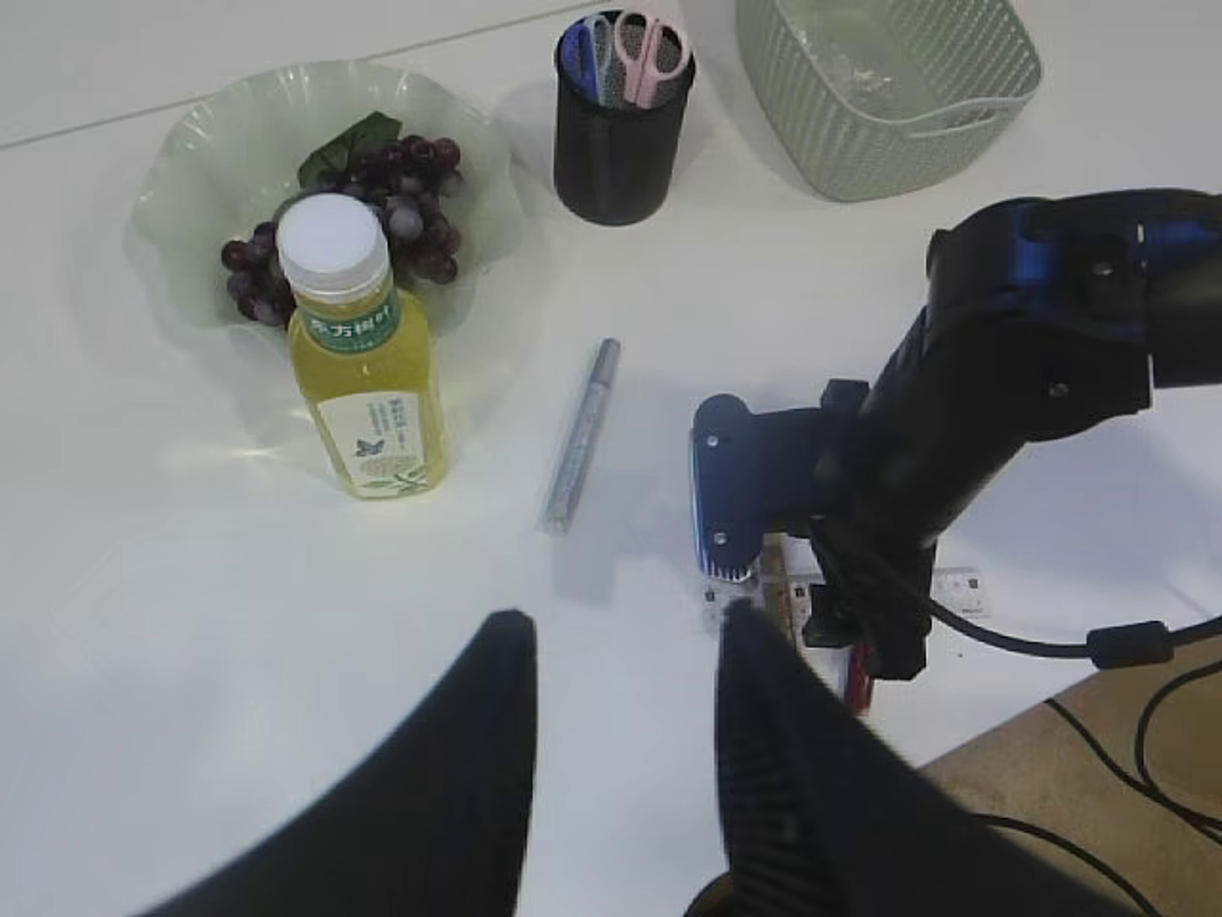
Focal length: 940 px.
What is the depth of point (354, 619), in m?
0.499
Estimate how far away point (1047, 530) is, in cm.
55.8
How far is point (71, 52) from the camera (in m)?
0.647
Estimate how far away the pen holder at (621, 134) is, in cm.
56.7
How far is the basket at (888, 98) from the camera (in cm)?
62.1
